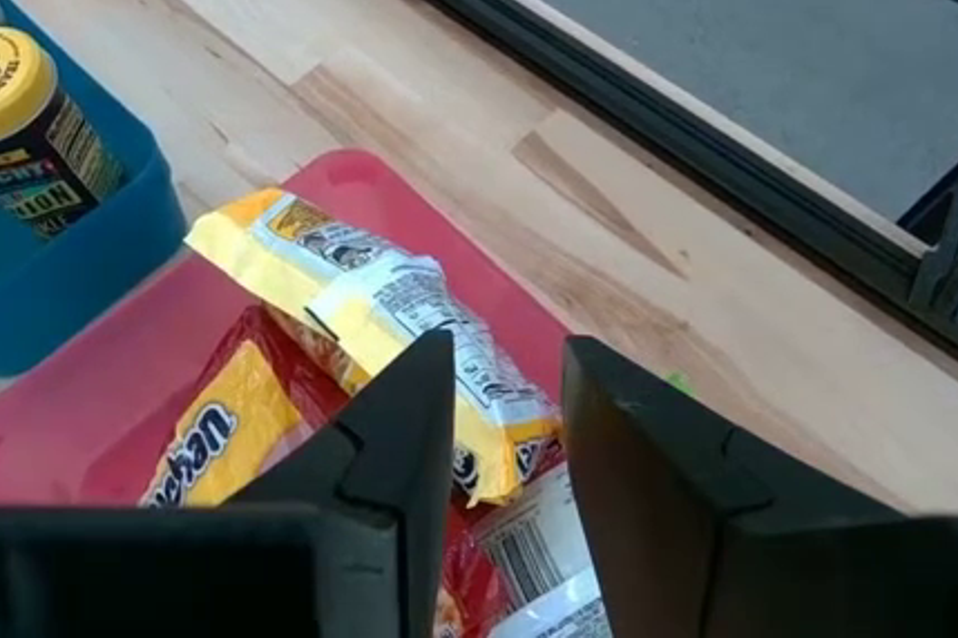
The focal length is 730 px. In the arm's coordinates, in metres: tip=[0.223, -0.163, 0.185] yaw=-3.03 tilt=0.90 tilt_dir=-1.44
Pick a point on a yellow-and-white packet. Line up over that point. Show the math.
Yellow-and-white packet: at (378, 306)
Going straight down, the gripper lands at: (495, 489)
Error right in the picture ≈ -0.031 m
Error up in the picture ≈ 0.047 m
Picture right, in the arm's axes = (cos(yaw), sin(yaw)) = (cos(-3.03), sin(-3.03)) = (-0.994, -0.111)
Picture up, in the arm's axes = (-sin(yaw), cos(yaw)) = (0.111, -0.994)
Move = error right × picture right + error up × picture up = -0.031 × (-0.994, -0.111) + 0.047 × (0.111, -0.994) = (0.036, -0.043) m
New position = tip + move = (0.223, -0.163) + (0.036, -0.043) = (0.259, -0.206) m
Distance to move = √(0.036² + (-0.043)²) = 0.056 m
Lined up to begin with (within 0.02 m)? 0.056 ≥ 0.02, so no
